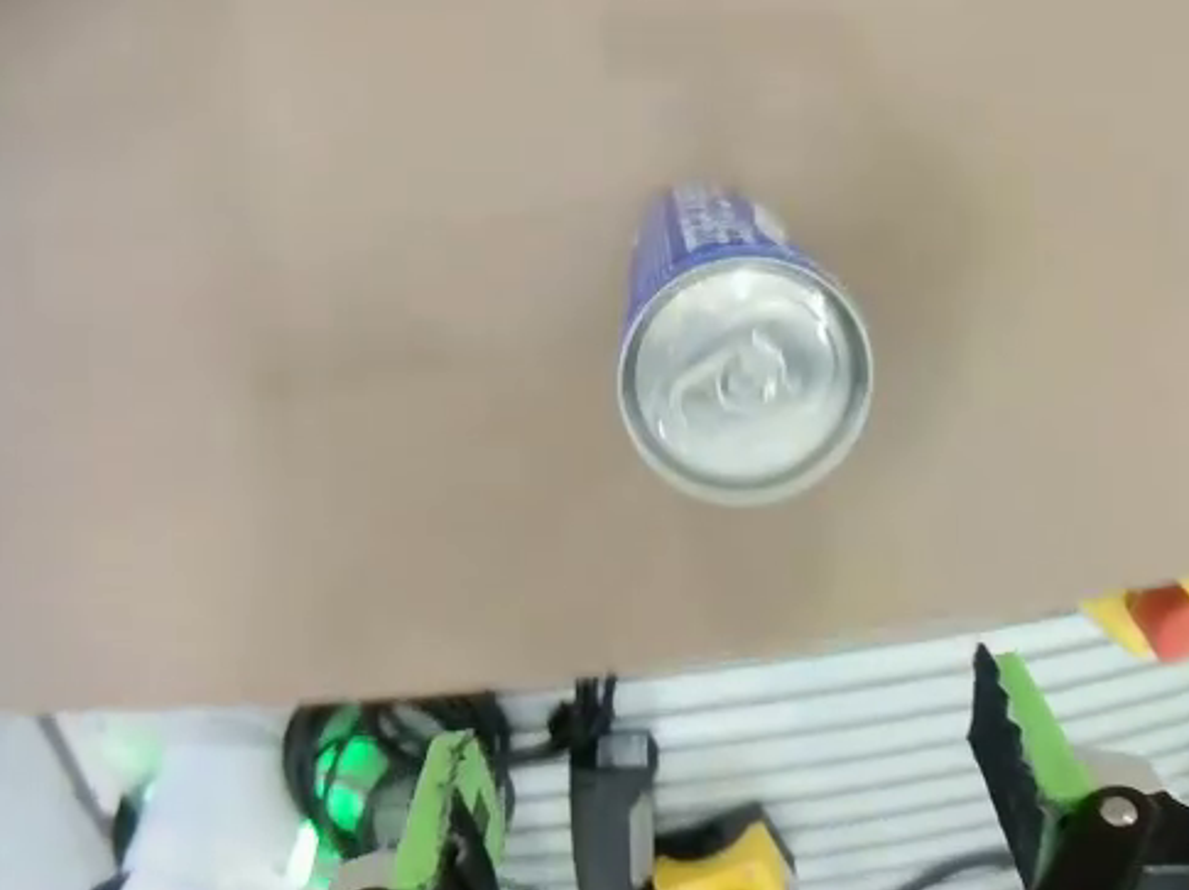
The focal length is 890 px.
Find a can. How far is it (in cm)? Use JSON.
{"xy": [744, 361], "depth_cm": 17.8}
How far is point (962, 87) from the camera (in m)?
0.277
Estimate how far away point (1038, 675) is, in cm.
55.1
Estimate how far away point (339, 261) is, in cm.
29.3
